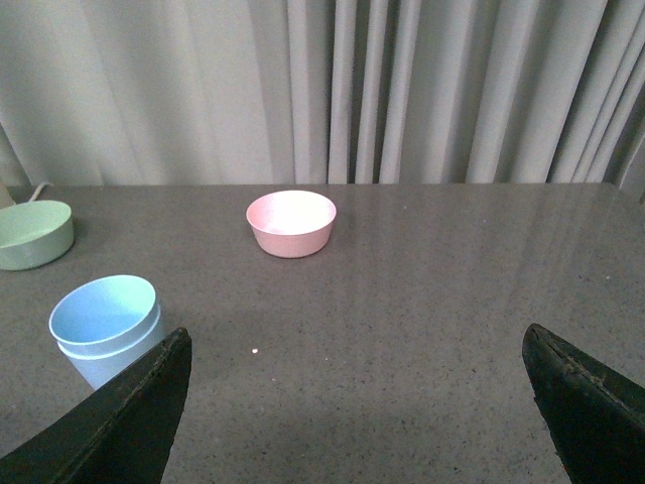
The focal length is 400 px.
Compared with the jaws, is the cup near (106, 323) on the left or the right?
left

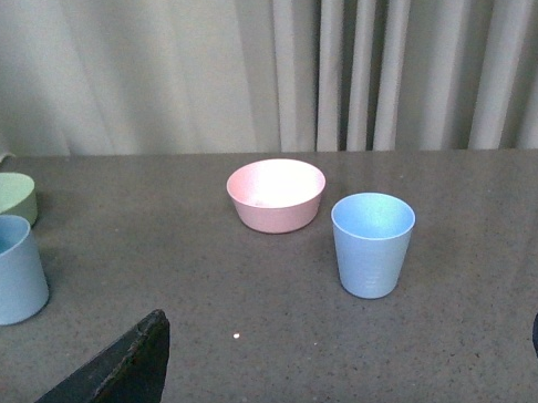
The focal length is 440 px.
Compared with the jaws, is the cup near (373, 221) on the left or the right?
right

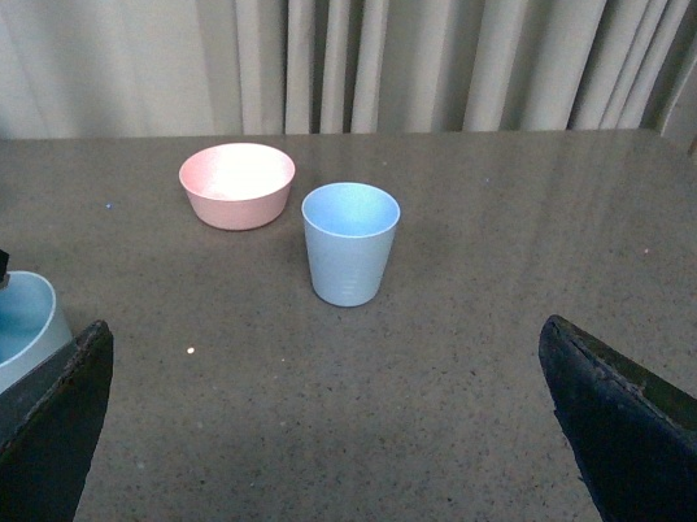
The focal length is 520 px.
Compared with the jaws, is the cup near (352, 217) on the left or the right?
right

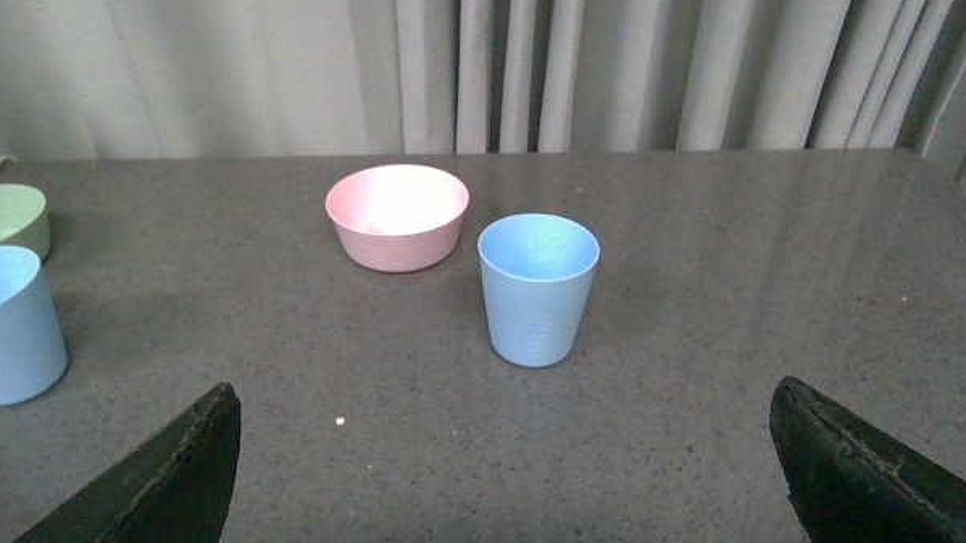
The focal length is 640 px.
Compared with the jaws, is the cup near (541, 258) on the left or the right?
right

